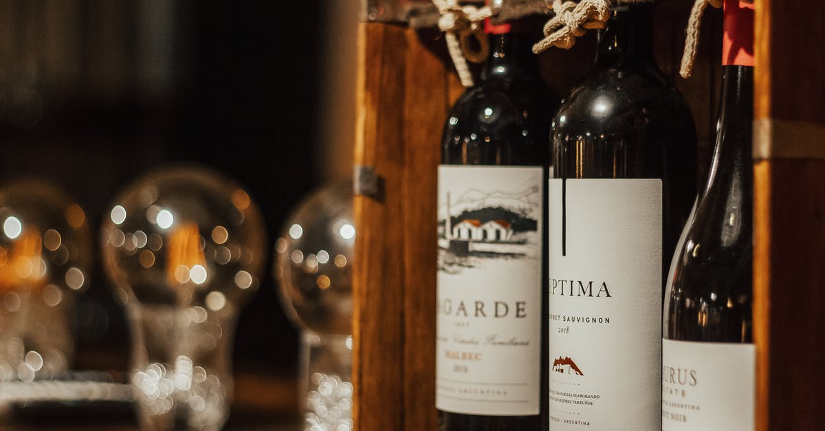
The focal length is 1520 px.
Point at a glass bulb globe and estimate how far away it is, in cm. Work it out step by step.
Position in the image: (318, 261)
Opposite edges: (315, 330), (322, 188)
Span in pixels = √((322 − 315)² + (330 − 188)²) = 142 px
Real span ≈ 12.2 cm
Distance = focal length × real span / span in pixels = 1520 × 12.2 / 142 = 130.6 cm
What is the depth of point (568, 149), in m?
0.92
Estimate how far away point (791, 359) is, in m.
0.81
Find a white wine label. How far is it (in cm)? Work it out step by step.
Position in the image: (603, 303)
Opposite edges: (603, 427), (606, 179)
Span in pixels = √((606 − 603)² + (427 − 179)²) = 248 px
Real span ≈ 14.7 cm
Distance = focal length × real span / span in pixels = 1520 × 14.7 / 248 = 90.1 cm
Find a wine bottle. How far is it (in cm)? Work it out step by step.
Position in the image: (491, 245)
Opposite edges: (485, 429), (504, 27)
Span in pixels = √((504 − 485)² + (429 − 27)²) = 402 px
Real span ≈ 25.8 cm
Distance = focal length × real span / span in pixels = 1520 × 25.8 / 402 = 97.6 cm
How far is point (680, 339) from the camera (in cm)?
86.5
